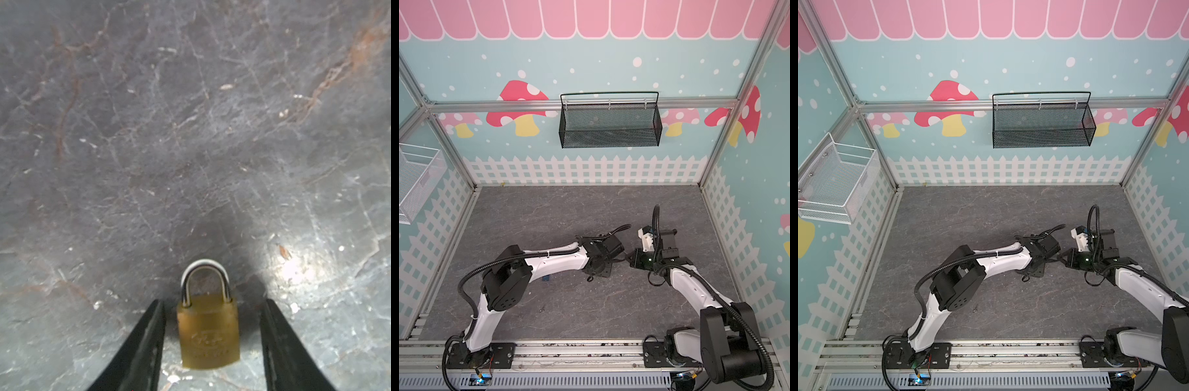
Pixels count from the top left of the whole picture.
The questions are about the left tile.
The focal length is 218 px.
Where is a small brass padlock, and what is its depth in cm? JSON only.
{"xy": [207, 335], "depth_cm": 8.8}
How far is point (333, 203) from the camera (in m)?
0.091
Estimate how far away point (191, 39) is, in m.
0.082
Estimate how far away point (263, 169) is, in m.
0.089
